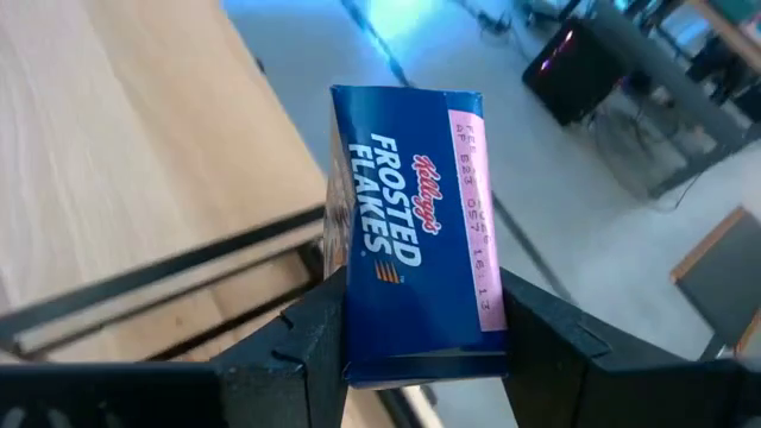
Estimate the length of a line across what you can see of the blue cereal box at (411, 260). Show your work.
Real span: about 7.0 cm
Edge pixels: (393, 88), (425, 381)
Span in pixels = sqrt((425 - 393)^2 + (381 - 88)^2) = 295 px
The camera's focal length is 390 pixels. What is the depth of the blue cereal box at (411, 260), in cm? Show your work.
Depth = focal length * real span / span in pixels = 390 * 7.0 / 295 = 9.3 cm
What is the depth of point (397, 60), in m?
2.207
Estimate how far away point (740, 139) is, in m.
2.173
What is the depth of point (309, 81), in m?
1.852
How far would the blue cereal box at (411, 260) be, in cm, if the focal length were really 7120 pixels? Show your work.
Depth = focal length * real span / span in pixels = 7120 * 7.0 / 295 = 168.9 cm
